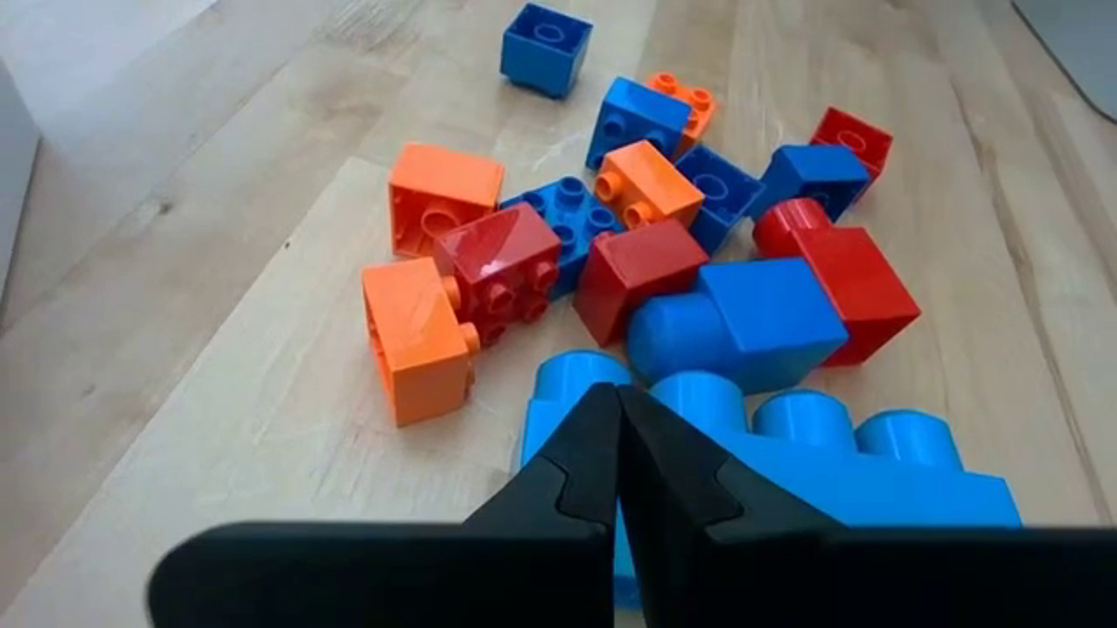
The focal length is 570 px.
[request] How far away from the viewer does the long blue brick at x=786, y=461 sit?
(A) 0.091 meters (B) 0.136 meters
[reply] B
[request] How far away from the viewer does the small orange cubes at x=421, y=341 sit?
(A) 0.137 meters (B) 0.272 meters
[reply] A
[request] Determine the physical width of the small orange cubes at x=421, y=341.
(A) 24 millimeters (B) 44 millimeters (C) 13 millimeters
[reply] A
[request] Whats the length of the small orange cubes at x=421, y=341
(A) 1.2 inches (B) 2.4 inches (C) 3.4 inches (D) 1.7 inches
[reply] D
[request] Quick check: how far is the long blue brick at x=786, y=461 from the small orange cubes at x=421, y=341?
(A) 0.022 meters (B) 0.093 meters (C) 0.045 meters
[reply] B
